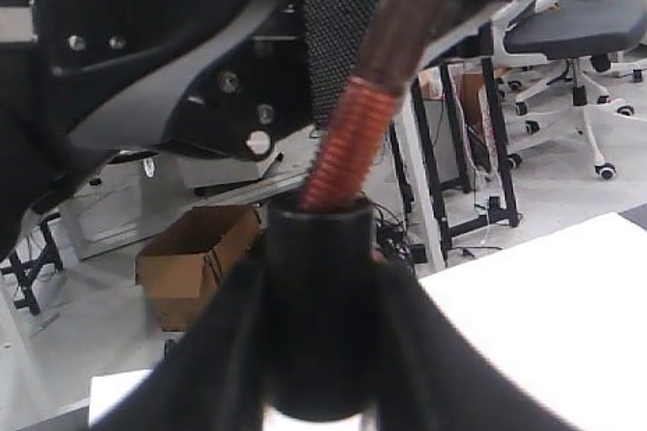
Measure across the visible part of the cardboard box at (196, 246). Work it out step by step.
Real size ~ 40.4 cm
Opposite edges: (152, 307), (227, 206)
Size in the image = sqrt((227 - 152)**2 + (307 - 206)**2) = 126 px
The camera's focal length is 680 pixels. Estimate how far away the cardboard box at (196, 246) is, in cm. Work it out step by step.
Depth = focal length * real size / size in the image = 680 * 40.4 / 126 = 218.0 cm
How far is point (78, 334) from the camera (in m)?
2.220
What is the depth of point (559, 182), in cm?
247.4
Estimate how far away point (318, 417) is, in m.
0.104
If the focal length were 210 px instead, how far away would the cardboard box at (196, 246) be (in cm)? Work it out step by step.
Depth = focal length * real size / size in the image = 210 * 40.4 / 126 = 67.3 cm
